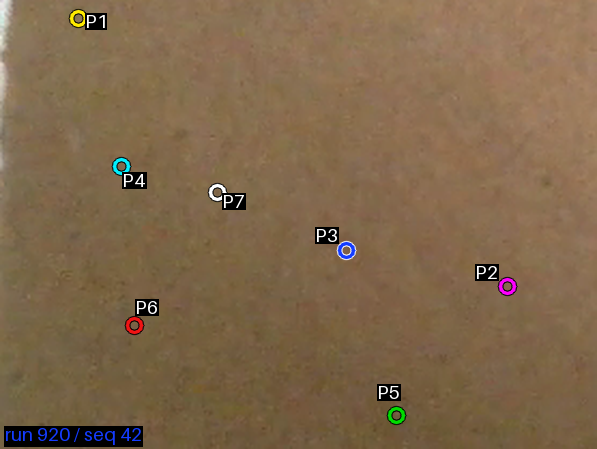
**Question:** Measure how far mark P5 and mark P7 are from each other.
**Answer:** About 1.8 cm

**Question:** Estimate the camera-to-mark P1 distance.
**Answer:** About 5.3 cm

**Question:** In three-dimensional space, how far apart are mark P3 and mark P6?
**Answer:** About 1.4 cm

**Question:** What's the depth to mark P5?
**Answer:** About 5.3 cm

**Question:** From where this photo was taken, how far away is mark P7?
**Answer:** About 5.3 cm

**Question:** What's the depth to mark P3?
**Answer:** About 5.3 cm

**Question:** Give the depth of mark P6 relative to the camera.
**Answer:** About 5.3 cm

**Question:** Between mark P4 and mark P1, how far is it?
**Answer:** About 0.9 cm

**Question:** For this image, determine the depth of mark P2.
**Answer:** About 5.3 cm

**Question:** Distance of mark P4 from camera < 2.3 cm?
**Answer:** No

